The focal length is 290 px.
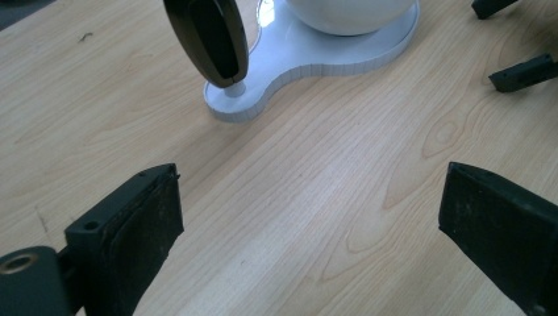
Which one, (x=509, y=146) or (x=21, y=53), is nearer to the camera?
(x=509, y=146)

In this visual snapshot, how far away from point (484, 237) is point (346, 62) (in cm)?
21.6

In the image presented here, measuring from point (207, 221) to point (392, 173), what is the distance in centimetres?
15.1

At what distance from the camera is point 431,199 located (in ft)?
0.70

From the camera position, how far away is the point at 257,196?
0.748 feet

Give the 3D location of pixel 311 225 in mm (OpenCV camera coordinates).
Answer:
(24, 51, 214)

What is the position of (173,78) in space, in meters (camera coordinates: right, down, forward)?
(-0.109, -0.082, 0.293)

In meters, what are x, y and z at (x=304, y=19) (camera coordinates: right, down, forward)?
(0.023, -0.124, 0.253)

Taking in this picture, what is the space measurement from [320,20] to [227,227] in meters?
0.19

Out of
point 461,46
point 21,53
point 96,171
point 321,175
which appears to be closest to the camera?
point 321,175

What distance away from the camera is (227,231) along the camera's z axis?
0.22 meters

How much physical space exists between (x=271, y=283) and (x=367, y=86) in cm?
19.0

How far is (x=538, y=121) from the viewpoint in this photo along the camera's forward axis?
0.23 meters

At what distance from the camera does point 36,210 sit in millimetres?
241

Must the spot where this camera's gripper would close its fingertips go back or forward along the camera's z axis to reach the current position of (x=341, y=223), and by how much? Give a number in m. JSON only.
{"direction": "forward", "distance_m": 0.099}

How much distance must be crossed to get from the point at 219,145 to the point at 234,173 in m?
0.03

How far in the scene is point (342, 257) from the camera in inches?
7.94

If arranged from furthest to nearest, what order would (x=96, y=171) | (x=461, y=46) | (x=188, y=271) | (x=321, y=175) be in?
(x=461, y=46), (x=96, y=171), (x=321, y=175), (x=188, y=271)

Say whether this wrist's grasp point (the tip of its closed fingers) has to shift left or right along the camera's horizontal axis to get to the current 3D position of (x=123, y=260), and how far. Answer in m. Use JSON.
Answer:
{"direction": "left", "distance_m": 0.045}

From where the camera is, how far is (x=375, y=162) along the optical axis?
231 millimetres

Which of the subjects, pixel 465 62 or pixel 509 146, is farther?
pixel 465 62

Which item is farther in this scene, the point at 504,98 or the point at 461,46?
the point at 461,46

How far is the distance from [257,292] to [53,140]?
0.24 m

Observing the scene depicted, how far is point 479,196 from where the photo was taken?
7.9 centimetres

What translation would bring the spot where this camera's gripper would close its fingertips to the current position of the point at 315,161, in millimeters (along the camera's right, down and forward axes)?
(20, -5, 123)

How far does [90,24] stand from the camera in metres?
0.34

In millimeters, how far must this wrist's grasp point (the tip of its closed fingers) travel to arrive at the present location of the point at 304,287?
116
